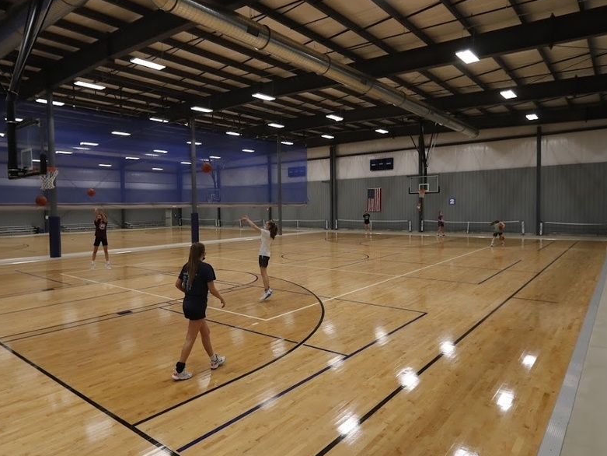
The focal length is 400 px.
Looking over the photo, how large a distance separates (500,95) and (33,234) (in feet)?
102

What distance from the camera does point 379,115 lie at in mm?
21163

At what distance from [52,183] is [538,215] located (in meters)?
24.6

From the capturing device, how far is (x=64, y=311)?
7478 millimetres

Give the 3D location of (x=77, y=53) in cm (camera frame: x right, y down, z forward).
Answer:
(-716, -550, 1196)

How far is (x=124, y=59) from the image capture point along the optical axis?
12.9 m

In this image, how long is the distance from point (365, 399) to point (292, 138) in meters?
26.9

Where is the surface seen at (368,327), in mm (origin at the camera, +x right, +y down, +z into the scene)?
(1000, 1612, 6663)

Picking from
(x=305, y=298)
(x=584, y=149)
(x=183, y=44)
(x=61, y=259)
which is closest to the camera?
(x=305, y=298)

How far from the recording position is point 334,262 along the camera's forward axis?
1422 centimetres

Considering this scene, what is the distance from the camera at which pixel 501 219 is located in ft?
82.0

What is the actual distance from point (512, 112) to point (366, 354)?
72.8 ft

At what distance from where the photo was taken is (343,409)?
13.1 ft

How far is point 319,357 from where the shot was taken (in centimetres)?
533

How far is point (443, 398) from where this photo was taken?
14.2ft

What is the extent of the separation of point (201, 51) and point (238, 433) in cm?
1212

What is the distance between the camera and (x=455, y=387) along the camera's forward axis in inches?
181

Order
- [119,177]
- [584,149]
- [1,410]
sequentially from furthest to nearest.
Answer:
[584,149], [119,177], [1,410]

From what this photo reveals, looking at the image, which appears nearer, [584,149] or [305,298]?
[305,298]

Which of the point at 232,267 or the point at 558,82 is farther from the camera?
the point at 558,82

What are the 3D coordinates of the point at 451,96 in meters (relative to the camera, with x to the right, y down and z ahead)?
(6.65, -6.04, 19.28)

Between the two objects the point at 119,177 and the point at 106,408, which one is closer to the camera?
the point at 106,408

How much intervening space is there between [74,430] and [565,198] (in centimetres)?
2601
